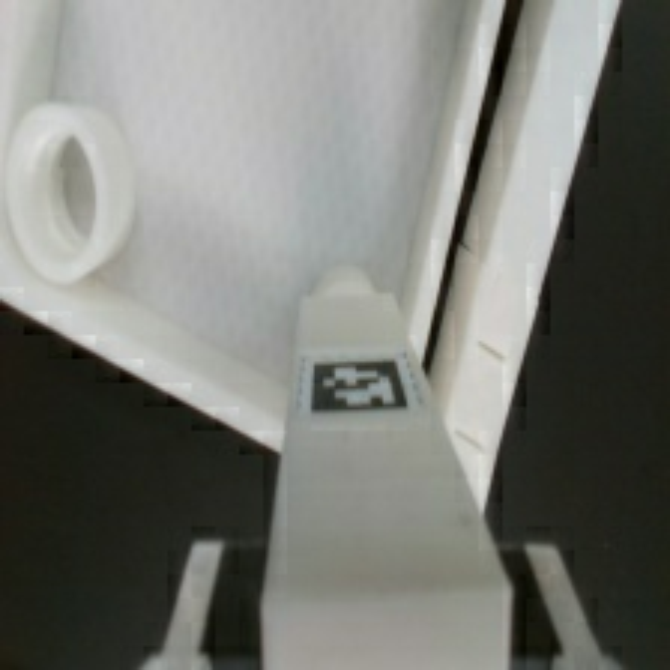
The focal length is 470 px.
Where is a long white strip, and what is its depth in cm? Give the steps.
Pixel: (560, 49)
Opposite edges: (466, 231), (547, 253)
Apparent size = √((547 - 466)² + (253 - 231)²) = 84 px
Real size ≈ 3.0 cm
Distance = focal length · real size / apparent size = 470 · 3.0 / 84 = 16.8 cm
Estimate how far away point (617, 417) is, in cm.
20.7
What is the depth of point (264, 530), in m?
0.207
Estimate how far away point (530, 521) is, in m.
0.211
